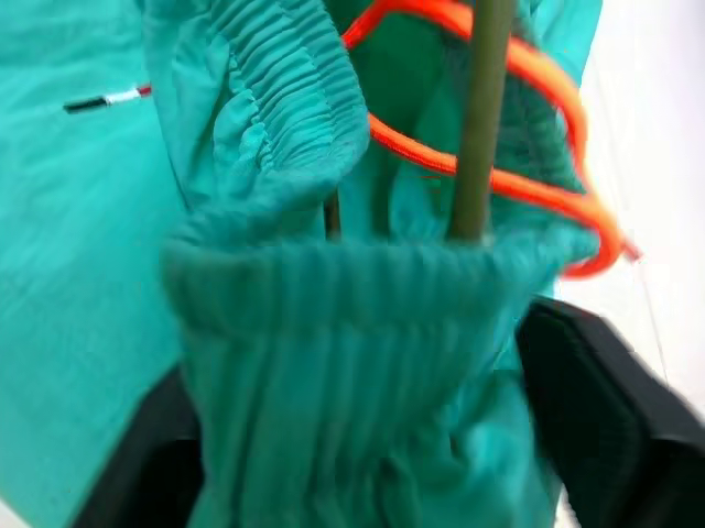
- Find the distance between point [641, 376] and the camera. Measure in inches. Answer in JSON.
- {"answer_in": 2.6}
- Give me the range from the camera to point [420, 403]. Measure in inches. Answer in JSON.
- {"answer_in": 2.6}
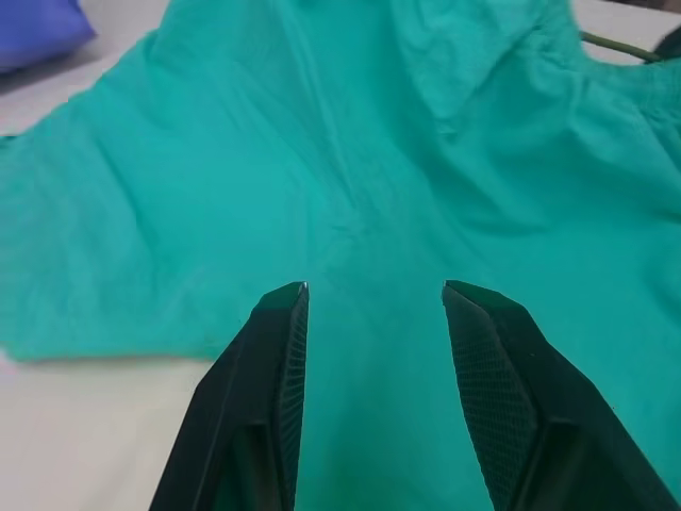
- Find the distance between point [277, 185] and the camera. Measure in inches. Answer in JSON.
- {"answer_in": 9.0}
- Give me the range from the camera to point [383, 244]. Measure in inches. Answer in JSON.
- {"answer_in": 8.2}
